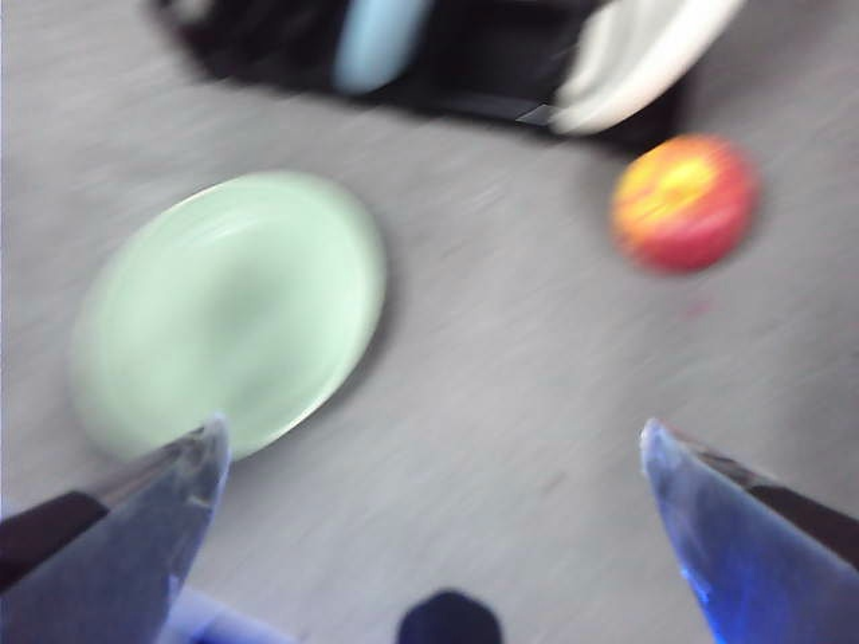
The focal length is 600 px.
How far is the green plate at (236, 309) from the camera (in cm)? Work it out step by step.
True size ≈ 24.5 cm
Edge pixels: (86, 426), (367, 215)
Size in pixels = sqrt((367 - 86)^2 + (426 - 215)^2) = 351 px
Depth = focal length * true size / size in pixels = 600 * 24.5 / 351 = 41.9 cm
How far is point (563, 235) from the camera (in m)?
0.414
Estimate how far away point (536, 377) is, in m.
0.372
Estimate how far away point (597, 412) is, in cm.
35.6
